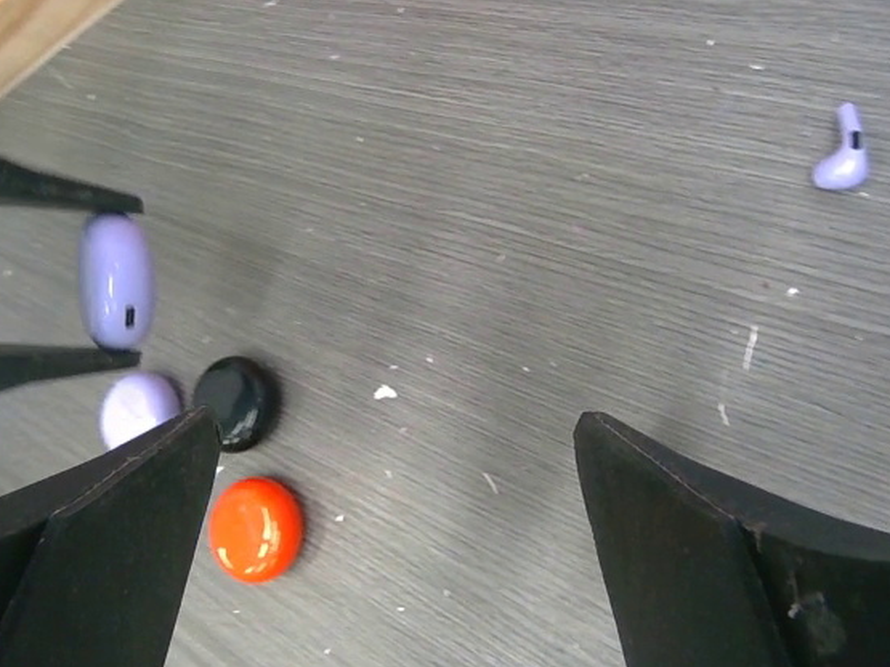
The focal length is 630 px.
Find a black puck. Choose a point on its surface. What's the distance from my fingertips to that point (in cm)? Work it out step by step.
Where the fingertips would meet: pixel (394, 424), depth ≈ 14.9 cm
Black puck: pixel (238, 401), depth ≈ 30.6 cm
Forward = object depth - fingertip depth = 30.6 - 14.9 = 15.7 cm
Right of the fingertips ≈ -7.8 cm
Down from the fingertips ≈ 0.8 cm
Straight-line distance = sqrt(forward^2 + right^2 + down^2) = sqrt(15.7^2 + (-7.8)^2 + 0.8^2) = 17.5 cm
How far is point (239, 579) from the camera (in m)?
0.298
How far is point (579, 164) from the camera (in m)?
0.270
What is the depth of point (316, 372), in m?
0.314
